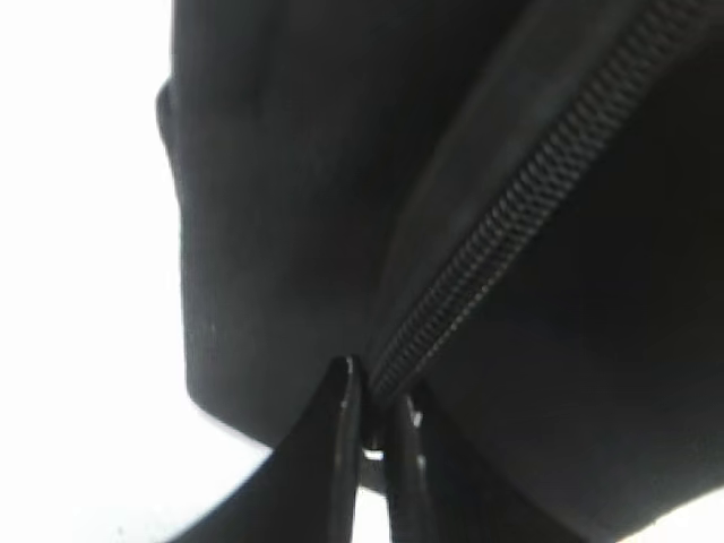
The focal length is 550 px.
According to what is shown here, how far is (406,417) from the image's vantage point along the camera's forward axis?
92 mm

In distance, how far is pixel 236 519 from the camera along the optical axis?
0.06m

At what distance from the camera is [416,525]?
65 mm

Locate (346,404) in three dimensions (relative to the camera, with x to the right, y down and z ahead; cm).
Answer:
(-0.3, 2.6, 9.6)

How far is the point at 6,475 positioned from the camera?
15.9 centimetres

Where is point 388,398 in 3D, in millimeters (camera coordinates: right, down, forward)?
(4, 26, 100)

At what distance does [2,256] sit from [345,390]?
14.9cm

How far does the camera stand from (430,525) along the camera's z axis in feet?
0.21

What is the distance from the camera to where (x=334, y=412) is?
3.65 inches

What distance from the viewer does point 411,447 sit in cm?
8.3

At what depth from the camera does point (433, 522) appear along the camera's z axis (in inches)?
2.54

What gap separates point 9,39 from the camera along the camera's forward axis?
8.82 inches

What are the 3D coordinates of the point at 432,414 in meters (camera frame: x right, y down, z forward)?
(0.011, 0.027, 0.093)
